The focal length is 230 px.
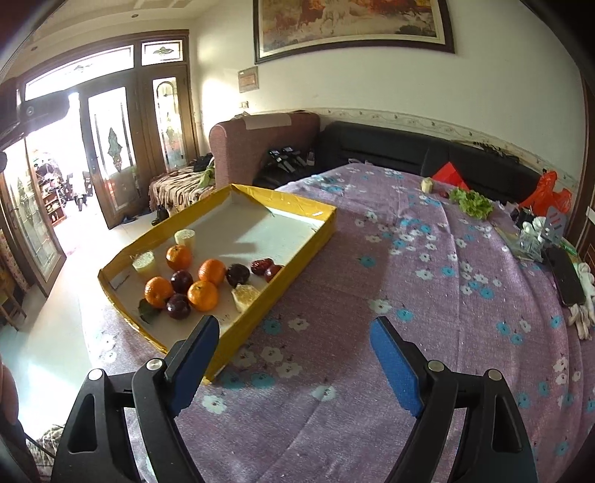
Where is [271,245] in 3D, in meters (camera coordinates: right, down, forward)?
(-0.034, -0.018, 0.345)

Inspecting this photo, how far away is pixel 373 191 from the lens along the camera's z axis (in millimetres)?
532

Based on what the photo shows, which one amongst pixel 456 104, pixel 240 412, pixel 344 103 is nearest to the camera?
pixel 240 412

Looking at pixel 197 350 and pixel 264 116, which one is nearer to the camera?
pixel 197 350

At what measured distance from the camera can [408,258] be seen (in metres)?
0.31

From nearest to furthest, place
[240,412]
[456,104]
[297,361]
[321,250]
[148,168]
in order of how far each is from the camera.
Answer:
[240,412]
[297,361]
[321,250]
[456,104]
[148,168]

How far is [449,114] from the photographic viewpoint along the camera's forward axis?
43.57 inches

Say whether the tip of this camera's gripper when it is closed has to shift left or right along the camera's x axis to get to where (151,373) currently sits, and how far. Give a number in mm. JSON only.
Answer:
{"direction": "left", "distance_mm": 52}

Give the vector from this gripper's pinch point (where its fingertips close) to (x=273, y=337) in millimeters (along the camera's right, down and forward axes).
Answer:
(-22, 45, 90)

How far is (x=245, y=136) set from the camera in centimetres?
126.0

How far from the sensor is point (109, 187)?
210.3 centimetres

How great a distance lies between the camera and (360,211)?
1.349ft

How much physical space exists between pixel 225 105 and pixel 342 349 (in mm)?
3052

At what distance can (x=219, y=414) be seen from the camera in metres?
0.15

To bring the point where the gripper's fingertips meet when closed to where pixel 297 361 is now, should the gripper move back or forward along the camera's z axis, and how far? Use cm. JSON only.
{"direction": "forward", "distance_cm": 6.7}

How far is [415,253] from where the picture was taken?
1.048 feet

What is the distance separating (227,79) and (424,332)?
10.083 feet

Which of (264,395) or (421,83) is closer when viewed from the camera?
(264,395)

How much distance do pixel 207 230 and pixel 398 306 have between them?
320mm

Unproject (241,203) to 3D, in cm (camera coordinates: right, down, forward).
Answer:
(-10.7, -10.8, 44.5)

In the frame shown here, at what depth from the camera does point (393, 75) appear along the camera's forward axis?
3.923 feet

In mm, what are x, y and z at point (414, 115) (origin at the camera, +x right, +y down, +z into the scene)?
(891, -1053, 1287)

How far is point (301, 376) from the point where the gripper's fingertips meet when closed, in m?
0.09

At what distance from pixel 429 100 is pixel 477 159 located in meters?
0.56

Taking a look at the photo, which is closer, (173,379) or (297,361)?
(173,379)

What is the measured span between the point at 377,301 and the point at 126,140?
10.599ft

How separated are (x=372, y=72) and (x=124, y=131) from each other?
9.311 ft
